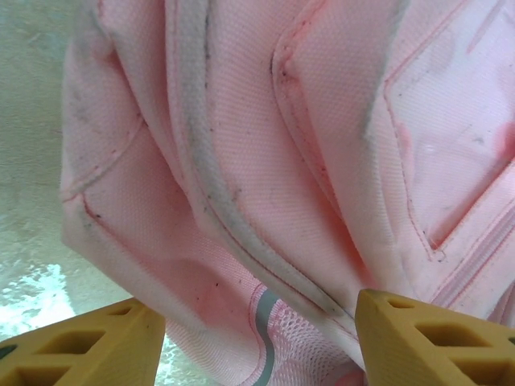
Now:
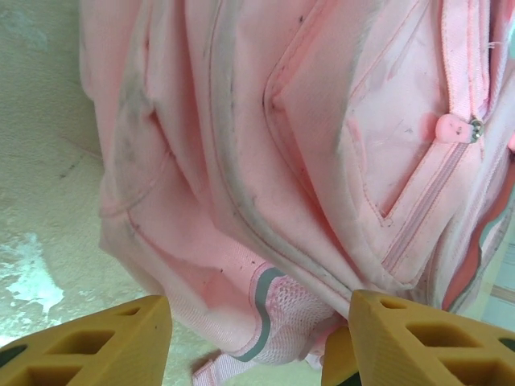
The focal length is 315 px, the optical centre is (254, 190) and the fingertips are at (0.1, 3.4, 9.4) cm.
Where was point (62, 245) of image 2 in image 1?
[85, 278]
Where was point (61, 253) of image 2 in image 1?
[84, 286]
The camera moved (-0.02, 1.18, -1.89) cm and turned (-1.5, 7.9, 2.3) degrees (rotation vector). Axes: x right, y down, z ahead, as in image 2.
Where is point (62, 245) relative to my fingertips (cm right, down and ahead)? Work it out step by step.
In image 1: (85, 278)
Lens distortion: small
With the camera's turn undone = (85, 278) rotated by (1.5, -7.9, -2.3) degrees = (30, 285)
Shift in y = 285 - 245 = 40 px
Pixels from centre = 285 - 190 = 95 px
Depth = (focal length * move down - pixels from centre * move ahead) / shift = (315 * 1.18 - 95 * (-1.89)) / 40 = (371.7 - (-179.55)) / 40 = 551.25 / 40 = 13.8 cm
Right of the camera = (x - centre x) * depth / focal length = (62 - 254) * 13.8 / 315 = -8.4 cm
Down from the camera = (y - centre y) * depth / focal length = (245 - 190) * 13.8 / 315 = 2.4 cm
Offset = (right, down, depth) - fingertips = (-8.4, 2.4, 13.8) - (0.1, 3.4, 9.4) = (-8.5, -1.0, 4.4) cm
Between the fingers? no
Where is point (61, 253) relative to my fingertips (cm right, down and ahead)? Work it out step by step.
In image 1: (84, 286)
Lens distortion: small
With the camera's turn undone = (84, 286) rotated by (1.5, -7.9, -2.3) degrees = (29, 293)
Shift in y = 293 - 253 = 40 px
Pixels from centre = 293 - 190 = 103 px
Depth = (focal length * move down - pixels from centre * move ahead) / shift = (315 * 1.18 - 103 * (-1.89)) / 40 = (371.7 - (-194.67)) / 40 = 566.37 / 40 = 14.2 cm
Right of the camera = (x - centre x) * depth / focal length = (61 - 254) * 14.2 / 315 = -8.7 cm
Down from the camera = (y - centre y) * depth / focal length = (253 - 190) * 14.2 / 315 = 2.8 cm
Offset = (right, down, depth) - fingertips = (-8.7, 2.8, 14.2) - (0.1, 3.4, 9.4) = (-8.8, -0.6, 4.8) cm
Between the fingers? no
